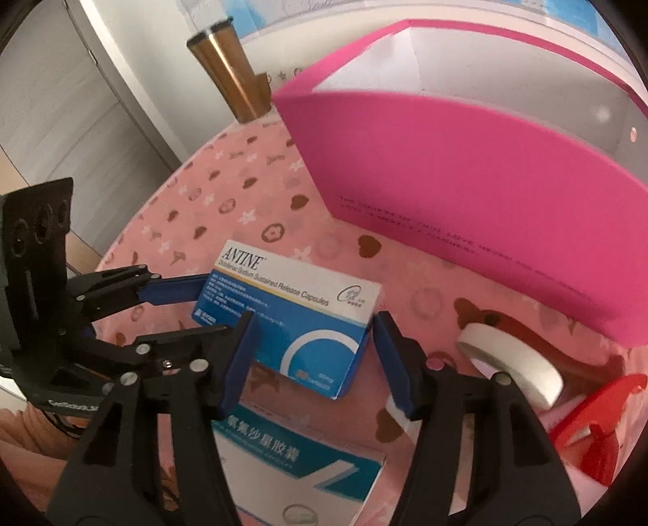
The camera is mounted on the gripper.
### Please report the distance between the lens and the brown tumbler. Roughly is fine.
367 millimeters

